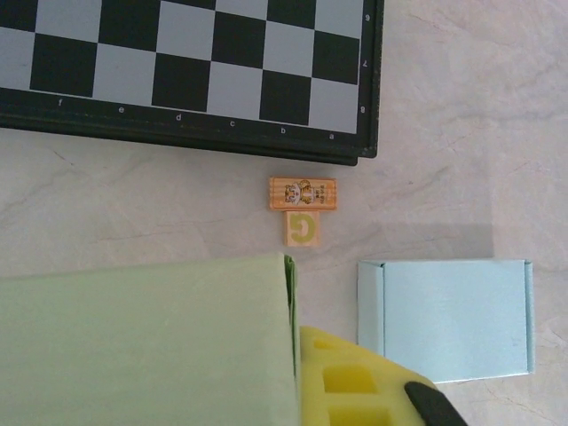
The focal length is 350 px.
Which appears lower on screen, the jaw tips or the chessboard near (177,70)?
the jaw tips

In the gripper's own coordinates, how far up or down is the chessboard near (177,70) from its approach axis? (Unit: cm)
5.4 centimetres up

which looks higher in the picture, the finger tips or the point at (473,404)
the finger tips

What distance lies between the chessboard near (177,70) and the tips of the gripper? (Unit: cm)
23.1 centimetres

